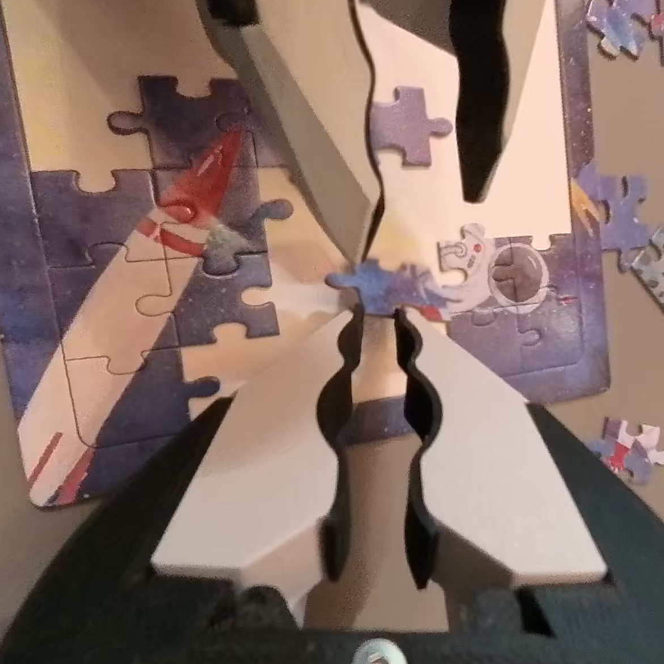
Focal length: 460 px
**Question:** Given the spot at pixel column 531, row 437 and the spot at pixel column 659, row 508, return the one farther from the camera. Answer in a sentence.
**Answer:** The more distant is the spot at pixel column 659, row 508.

**Question:** Who's farther from the camera here, the spot at pixel column 324, row 357 or the spot at pixel column 299, row 469? Tell me briefly.
**Answer:** Farther: the spot at pixel column 324, row 357

**Question:** distance between the spot at pixel column 299, row 469 and the spot at pixel column 466, row 494? Tell me briefly.
**Answer:** Around 1.1 inches.

**Question:** Estimate the distance that separates the spot at pixel column 324, row 357 and the spot at pixel column 659, row 508. Tell me briefly.
**Answer:** 7.7 inches or so.

**Question:** Give the depth of the spot at pixel column 466, row 494 relative to the camera. Answer in a sentence.
**Answer:** The spot at pixel column 466, row 494 sits about 2.8 inches away.

**Question:** As seen in the photo, which lies farther from the camera: the spot at pixel column 480, row 131 or the spot at pixel column 39, row 655? Tell me briefly.
**Answer:** The spot at pixel column 480, row 131, by depth.

